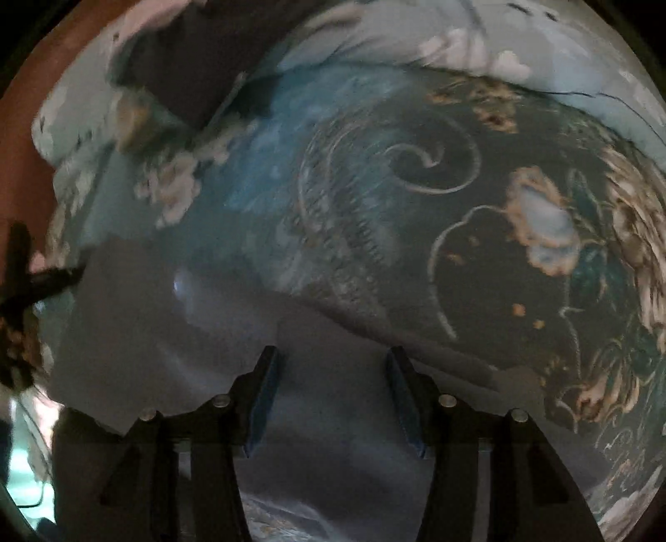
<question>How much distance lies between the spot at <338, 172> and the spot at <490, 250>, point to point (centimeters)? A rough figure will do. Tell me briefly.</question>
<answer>Looks like 13 cm.</answer>
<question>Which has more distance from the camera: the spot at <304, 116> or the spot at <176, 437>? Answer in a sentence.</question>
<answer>The spot at <304, 116> lies farther out.</answer>
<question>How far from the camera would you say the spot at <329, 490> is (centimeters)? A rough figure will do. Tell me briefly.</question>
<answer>Depth: 12 cm.</answer>
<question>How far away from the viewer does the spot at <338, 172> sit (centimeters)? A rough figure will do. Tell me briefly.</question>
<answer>Approximately 19 cm.</answer>
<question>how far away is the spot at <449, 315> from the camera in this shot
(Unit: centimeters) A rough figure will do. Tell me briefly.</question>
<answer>Around 15 cm.</answer>
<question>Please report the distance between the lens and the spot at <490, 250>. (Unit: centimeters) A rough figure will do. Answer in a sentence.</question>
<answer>The camera is 15 cm from the spot at <490, 250>.</answer>
